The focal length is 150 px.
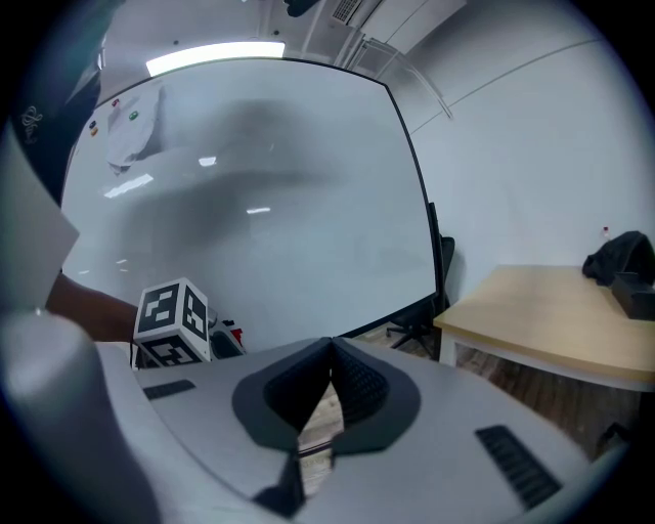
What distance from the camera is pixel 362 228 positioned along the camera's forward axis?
1.216 ft

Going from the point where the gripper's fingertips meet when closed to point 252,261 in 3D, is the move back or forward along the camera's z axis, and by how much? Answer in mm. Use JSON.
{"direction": "forward", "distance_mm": 176}

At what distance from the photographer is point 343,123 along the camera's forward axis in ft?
1.15

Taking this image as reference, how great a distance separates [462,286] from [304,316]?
152.0cm

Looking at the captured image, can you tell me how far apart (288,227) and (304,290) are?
0.14 m

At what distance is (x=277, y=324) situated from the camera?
11.77 inches

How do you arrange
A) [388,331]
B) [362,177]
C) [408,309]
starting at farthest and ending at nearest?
[388,331], [408,309], [362,177]

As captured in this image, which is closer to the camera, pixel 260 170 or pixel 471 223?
pixel 260 170

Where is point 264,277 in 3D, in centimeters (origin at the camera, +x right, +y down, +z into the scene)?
(-13.1, 3.1, 29.1)

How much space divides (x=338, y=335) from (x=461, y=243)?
142.3 cm

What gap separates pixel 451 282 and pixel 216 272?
5.613 ft

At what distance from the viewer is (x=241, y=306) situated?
27.4 cm

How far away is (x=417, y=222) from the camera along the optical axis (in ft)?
1.47

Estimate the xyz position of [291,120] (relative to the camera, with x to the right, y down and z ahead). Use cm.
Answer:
(-9.9, -35.7, 30.0)

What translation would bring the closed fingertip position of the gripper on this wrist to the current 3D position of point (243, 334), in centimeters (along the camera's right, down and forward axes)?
(-17.1, 9.3, 16.6)

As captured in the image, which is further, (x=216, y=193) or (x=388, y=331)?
(x=388, y=331)

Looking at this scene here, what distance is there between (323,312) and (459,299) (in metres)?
1.51

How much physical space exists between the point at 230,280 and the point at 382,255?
35.6 cm

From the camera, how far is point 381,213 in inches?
15.43

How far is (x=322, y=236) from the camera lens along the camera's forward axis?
0.33 metres

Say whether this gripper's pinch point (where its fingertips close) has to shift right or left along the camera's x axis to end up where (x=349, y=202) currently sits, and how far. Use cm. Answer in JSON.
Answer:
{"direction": "right", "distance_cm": 5.3}

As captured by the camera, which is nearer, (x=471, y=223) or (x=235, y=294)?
(x=235, y=294)

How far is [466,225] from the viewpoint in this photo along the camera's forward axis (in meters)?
1.06

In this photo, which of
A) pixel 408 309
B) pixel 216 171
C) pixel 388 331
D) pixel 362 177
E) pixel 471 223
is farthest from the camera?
pixel 388 331

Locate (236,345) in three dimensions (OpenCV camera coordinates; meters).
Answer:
(-0.175, 0.156, 0.243)

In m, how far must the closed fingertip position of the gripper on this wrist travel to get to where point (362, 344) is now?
0.03

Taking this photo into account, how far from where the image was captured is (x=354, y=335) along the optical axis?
0.36 m
